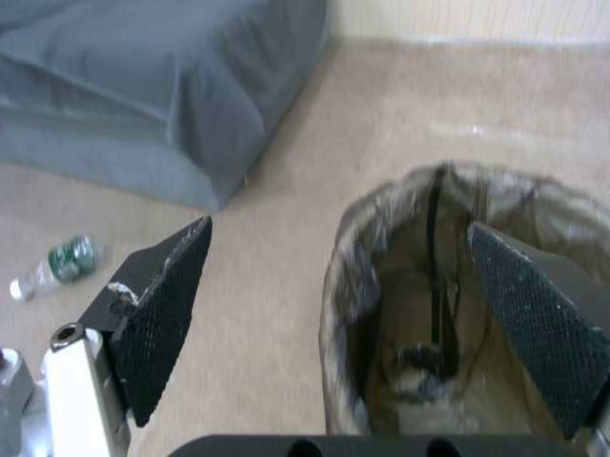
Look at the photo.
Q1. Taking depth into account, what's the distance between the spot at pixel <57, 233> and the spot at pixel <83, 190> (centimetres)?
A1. About 12.7 centimetres.

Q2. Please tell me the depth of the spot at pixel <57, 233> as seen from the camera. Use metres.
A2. Its depth is about 0.750 metres.

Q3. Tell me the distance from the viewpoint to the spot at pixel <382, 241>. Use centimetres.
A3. Roughly 26.7 centimetres.

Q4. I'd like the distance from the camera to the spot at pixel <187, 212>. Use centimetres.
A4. The depth is 72.5 centimetres.

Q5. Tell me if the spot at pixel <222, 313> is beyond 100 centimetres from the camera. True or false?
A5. False

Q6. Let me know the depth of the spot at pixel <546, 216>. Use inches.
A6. I'd say 10.0 inches.

